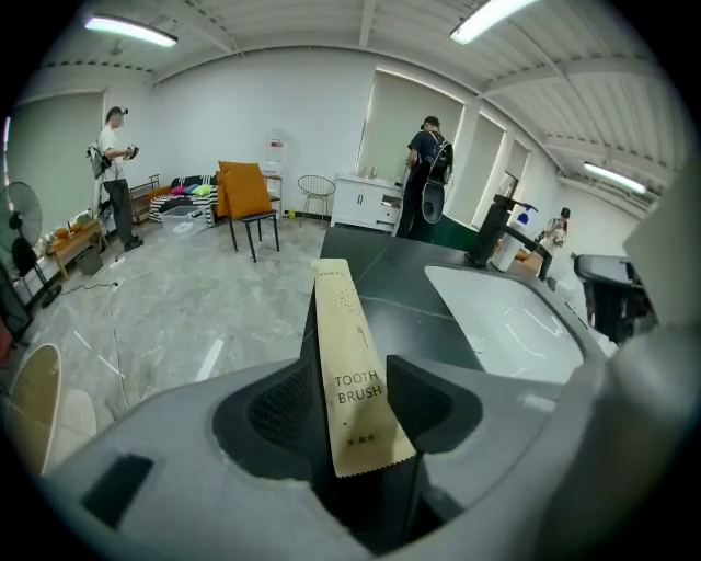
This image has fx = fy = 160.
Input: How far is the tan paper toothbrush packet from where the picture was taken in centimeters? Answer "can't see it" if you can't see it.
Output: 11 centimetres
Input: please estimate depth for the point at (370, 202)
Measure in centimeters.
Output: 211 centimetres
